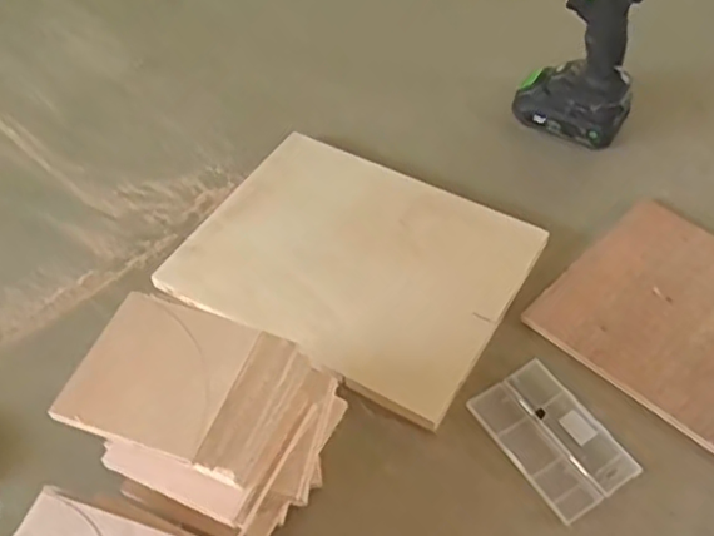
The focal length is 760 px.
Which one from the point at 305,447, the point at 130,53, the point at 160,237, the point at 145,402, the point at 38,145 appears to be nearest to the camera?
the point at 145,402

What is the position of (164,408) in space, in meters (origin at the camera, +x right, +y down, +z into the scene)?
(-0.119, 0.087, 0.470)

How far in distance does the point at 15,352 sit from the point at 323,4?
2.207ft

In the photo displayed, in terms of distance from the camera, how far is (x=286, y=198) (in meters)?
0.805

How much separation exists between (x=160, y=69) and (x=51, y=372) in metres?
0.460

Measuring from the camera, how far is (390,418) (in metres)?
0.654

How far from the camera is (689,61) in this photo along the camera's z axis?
3.645ft

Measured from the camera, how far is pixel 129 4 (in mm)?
1082

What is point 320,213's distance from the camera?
79.3 centimetres

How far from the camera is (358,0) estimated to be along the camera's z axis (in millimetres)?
1107

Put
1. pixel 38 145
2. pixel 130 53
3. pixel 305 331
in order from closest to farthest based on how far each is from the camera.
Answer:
pixel 305 331
pixel 38 145
pixel 130 53

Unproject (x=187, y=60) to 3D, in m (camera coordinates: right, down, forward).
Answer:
(-0.226, -0.276, 1.013)

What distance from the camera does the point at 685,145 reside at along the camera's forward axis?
843 mm

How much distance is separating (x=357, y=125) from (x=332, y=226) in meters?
0.164

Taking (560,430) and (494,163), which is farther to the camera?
(494,163)

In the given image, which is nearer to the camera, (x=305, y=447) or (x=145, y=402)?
(x=145, y=402)

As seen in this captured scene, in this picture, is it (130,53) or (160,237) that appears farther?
(130,53)

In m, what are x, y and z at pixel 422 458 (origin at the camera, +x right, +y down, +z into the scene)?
(0.055, 0.159, 0.632)

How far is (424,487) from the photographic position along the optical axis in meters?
0.618

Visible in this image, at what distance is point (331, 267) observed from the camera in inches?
29.71

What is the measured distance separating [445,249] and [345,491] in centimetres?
26.2

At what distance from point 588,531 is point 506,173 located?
1.309ft

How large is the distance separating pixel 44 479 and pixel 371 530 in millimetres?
275
